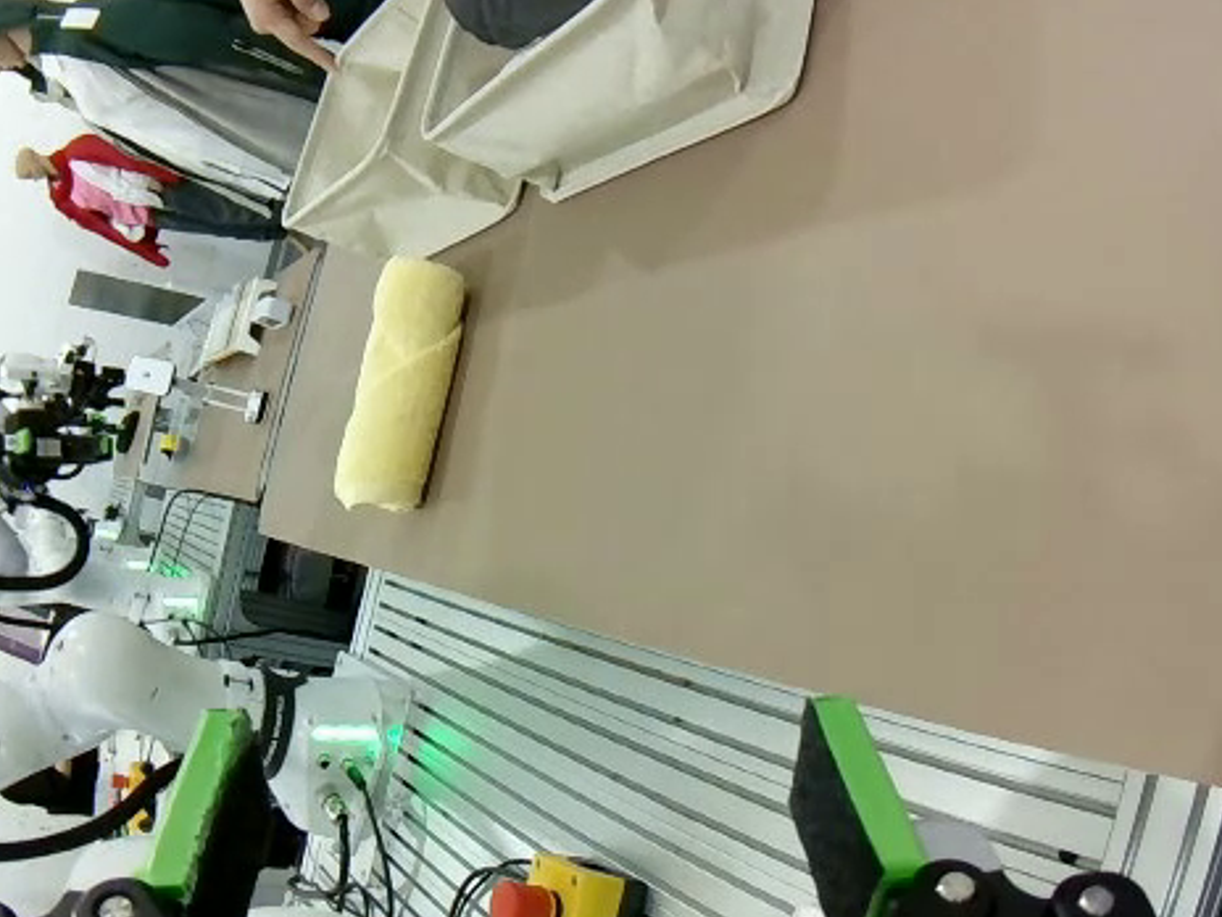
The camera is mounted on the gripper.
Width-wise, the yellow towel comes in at 3.0 in.
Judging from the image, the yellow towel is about 8.4 in long.
